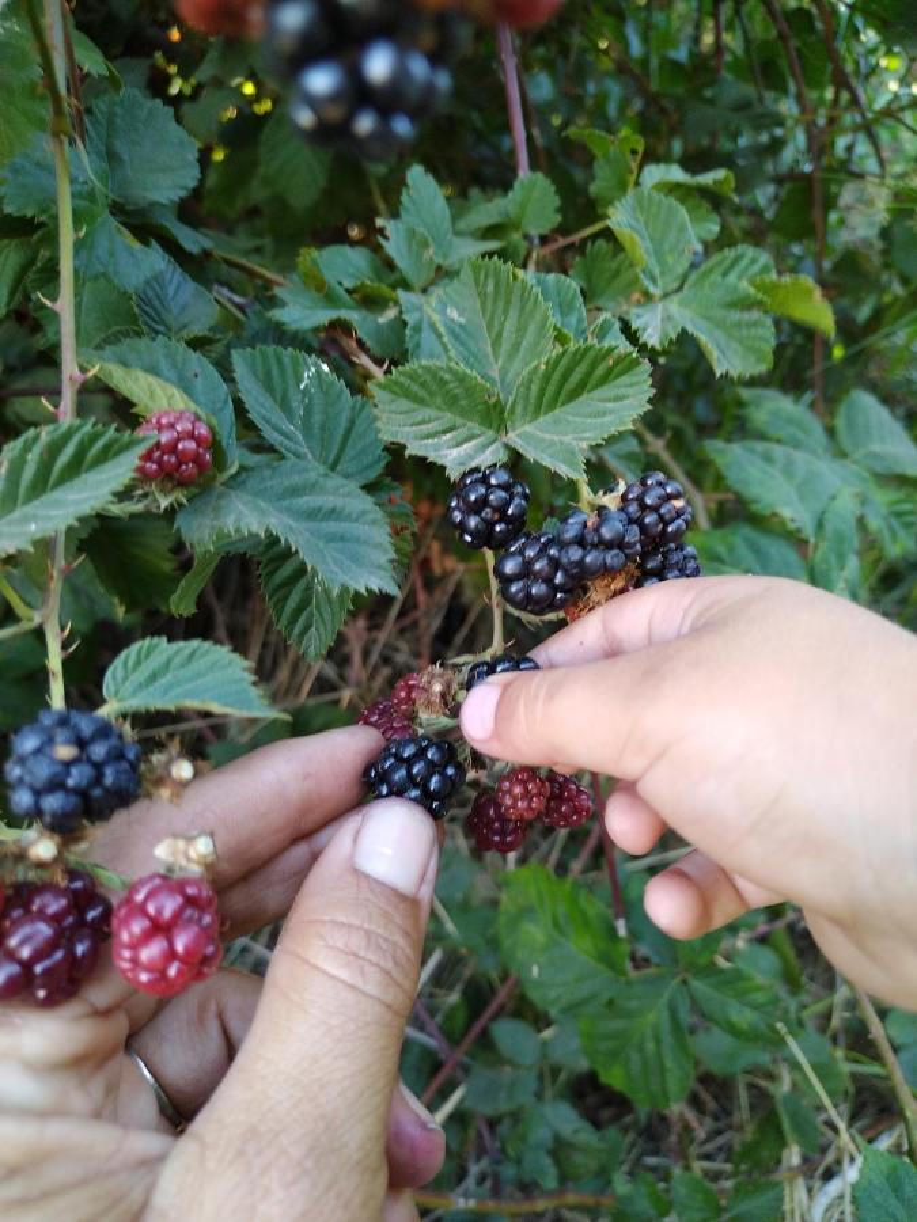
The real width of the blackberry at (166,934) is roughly 1.7 centimeters.
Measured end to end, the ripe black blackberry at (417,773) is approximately 1.8 centimeters.
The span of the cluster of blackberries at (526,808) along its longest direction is 2.4 centimeters.
